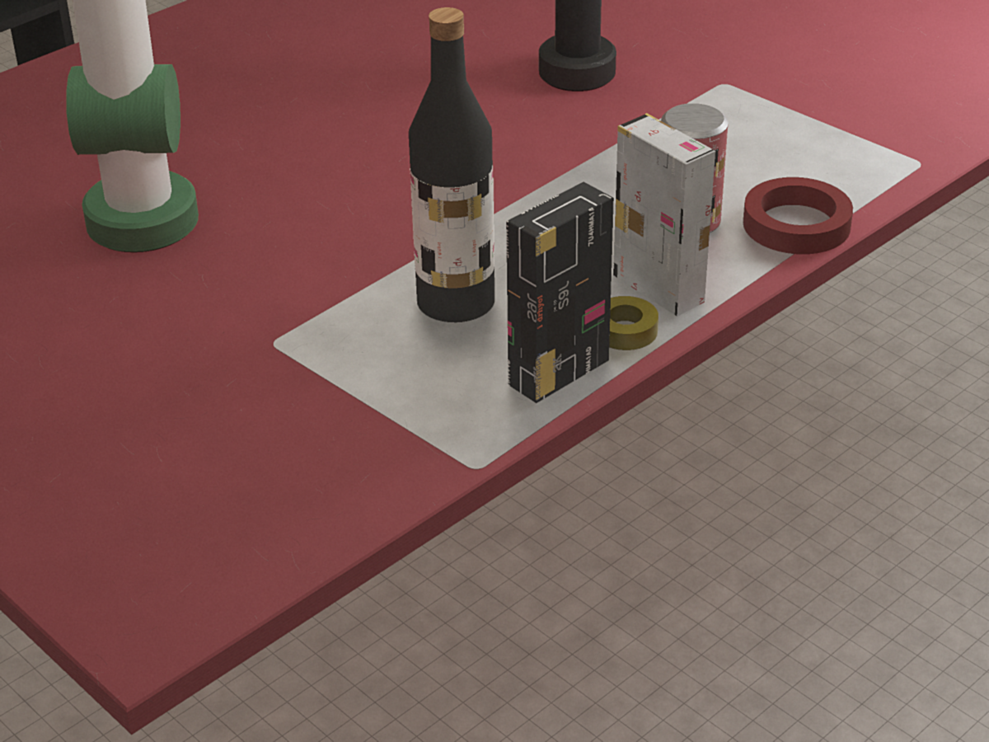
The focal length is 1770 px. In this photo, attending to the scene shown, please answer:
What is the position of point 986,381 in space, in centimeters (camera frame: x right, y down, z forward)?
(85.3, 1.8, 306.8)

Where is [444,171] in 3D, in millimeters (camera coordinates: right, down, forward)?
(-45, -179, 1588)

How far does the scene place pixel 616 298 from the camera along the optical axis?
1.683m

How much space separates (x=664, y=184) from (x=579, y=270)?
143mm

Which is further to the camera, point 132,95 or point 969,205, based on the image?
point 969,205

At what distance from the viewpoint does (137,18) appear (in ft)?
5.527

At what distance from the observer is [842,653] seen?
256.5cm

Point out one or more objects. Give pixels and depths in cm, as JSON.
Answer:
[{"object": "box", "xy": [663, 213], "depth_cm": 164.3}, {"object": "bottle", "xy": [452, 185], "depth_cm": 159.6}]

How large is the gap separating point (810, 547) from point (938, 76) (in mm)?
916

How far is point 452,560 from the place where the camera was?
273.2 centimetres

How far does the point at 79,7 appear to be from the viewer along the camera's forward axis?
167.2 cm

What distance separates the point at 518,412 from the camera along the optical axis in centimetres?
157.9

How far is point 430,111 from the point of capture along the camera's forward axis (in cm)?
157.2

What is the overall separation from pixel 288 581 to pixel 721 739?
1183 millimetres

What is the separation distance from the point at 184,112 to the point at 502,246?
0.462 m

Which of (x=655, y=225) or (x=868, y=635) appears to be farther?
(x=868, y=635)

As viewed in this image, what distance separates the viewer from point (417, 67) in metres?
2.103
